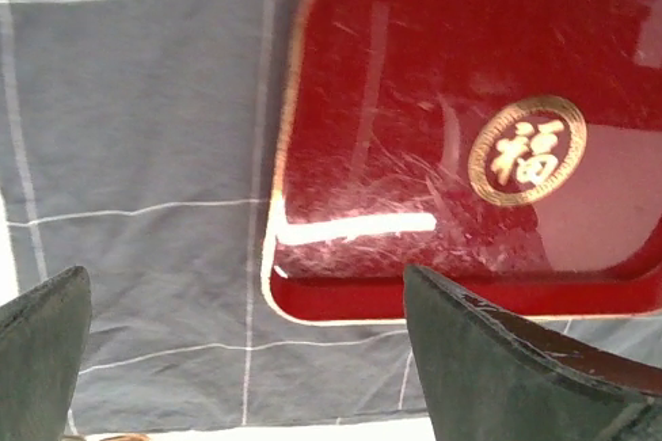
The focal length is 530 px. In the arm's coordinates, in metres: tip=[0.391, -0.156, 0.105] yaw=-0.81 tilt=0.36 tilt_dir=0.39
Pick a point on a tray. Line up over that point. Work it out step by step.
Tray: at (483, 122)
Where the gripper would land: (221, 158)
Gap right in the image ≈ 0.116 m
Gap up in the image ≈ 0.007 m
Image right, in the arm's axes = (cos(yaw), sin(yaw)) = (cos(-0.81), sin(-0.81)) = (0.689, -0.724)
Image up, in the arm's axes = (-sin(yaw), cos(yaw)) = (0.724, 0.689)
Move = gap right · image right + gap up · image up = 0.116 · (0.689, -0.724) + 0.007 · (0.724, 0.689) = (0.085, -0.079) m
Target = tip + move = (0.391, -0.156) + (0.085, -0.079) = (0.476, -0.235) m
Length of the move = √(0.085² + (-0.079)²) = 0.116 m
Lined up before moving (within 0.02 m)? 0.116 ≥ 0.02, so no
